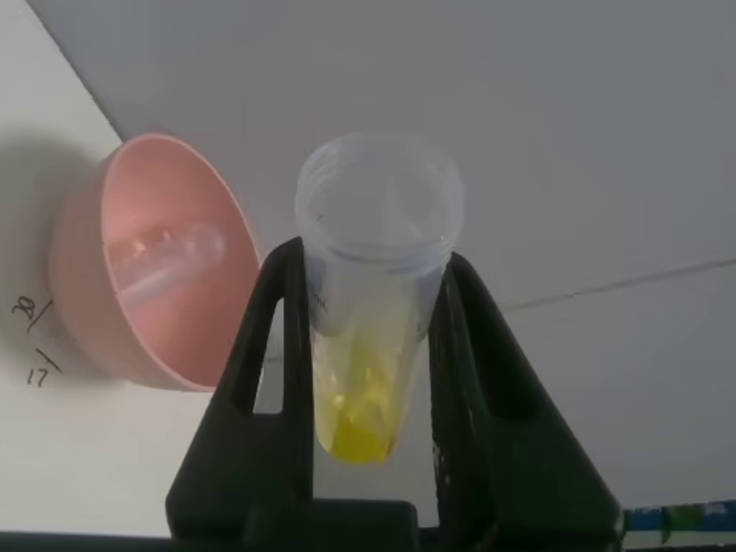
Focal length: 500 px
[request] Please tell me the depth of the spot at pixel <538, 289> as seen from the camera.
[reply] 43.1 centimetres
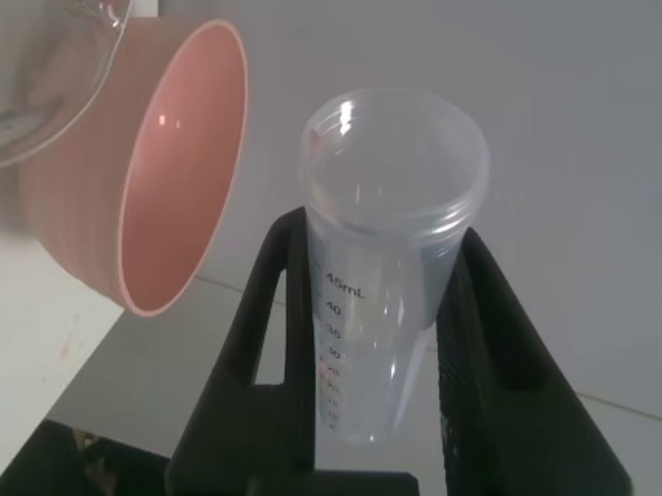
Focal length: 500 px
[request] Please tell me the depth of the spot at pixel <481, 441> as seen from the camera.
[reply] 7.4 centimetres
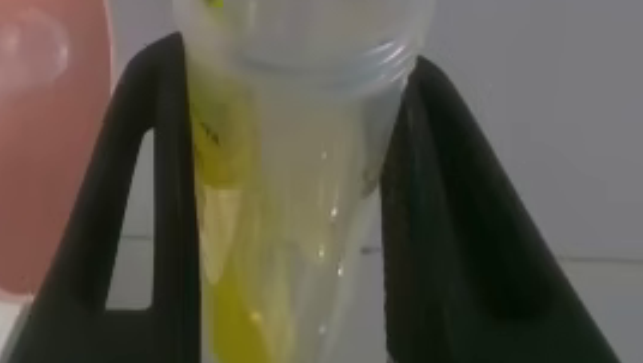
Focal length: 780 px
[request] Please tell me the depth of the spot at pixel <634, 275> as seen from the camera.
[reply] 47.5 centimetres
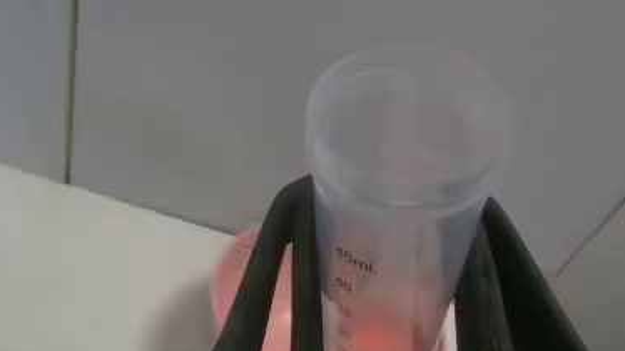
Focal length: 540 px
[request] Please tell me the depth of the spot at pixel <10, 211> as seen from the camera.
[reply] 38.9 centimetres
